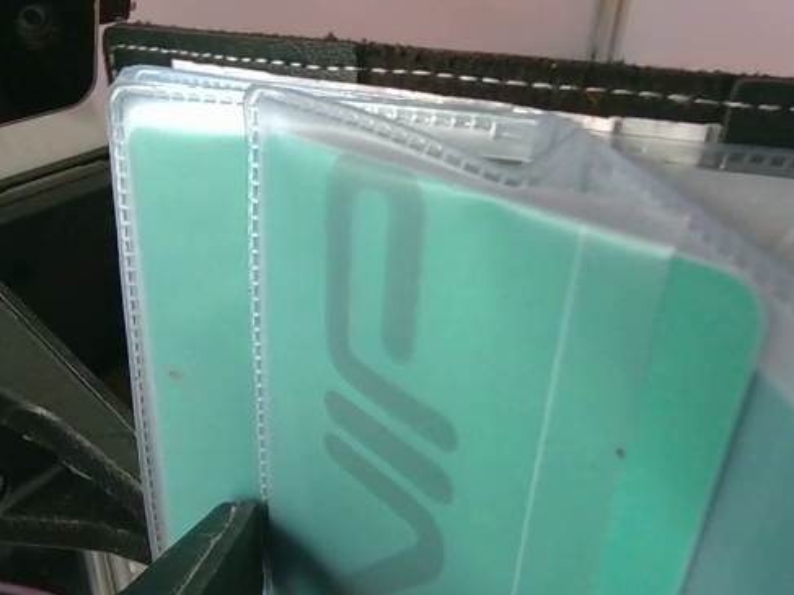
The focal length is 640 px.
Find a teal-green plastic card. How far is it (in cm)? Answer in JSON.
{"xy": [501, 383], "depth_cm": 7.1}
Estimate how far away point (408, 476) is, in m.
0.083
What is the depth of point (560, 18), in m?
0.767
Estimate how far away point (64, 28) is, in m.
0.129
